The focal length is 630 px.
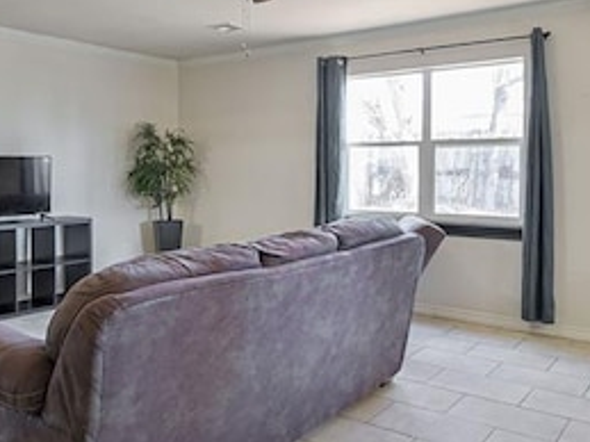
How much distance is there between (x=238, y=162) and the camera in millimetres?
6466

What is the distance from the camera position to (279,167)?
6.18m

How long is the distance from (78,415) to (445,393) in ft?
7.80

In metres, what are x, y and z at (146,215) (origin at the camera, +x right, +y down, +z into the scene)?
(-1.62, -0.08, 6.69)

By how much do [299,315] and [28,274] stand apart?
3.59 meters

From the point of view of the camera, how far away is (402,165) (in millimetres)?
5564

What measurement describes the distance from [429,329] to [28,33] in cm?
419

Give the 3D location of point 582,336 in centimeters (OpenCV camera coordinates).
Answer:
(204, 80, 479)

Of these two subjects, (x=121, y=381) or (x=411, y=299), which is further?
(x=411, y=299)

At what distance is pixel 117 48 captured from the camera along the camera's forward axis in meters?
6.06

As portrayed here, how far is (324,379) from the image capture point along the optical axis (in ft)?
9.85

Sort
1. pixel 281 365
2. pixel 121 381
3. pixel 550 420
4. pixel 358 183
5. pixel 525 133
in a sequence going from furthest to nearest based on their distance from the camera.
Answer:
1. pixel 358 183
2. pixel 525 133
3. pixel 550 420
4. pixel 281 365
5. pixel 121 381

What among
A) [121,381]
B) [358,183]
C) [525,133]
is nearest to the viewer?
[121,381]

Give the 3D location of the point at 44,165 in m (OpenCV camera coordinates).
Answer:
(-2.18, -0.49, 5.25)

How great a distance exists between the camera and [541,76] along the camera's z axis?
15.3ft

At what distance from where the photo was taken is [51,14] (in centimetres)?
468

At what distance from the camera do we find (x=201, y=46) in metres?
6.04

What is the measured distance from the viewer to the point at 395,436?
311cm

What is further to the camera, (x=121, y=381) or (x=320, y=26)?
(x=320, y=26)

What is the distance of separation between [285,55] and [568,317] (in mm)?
3320

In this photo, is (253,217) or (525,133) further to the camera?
(253,217)

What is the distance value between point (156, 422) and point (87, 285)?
507 millimetres

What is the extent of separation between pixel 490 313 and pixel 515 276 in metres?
0.36
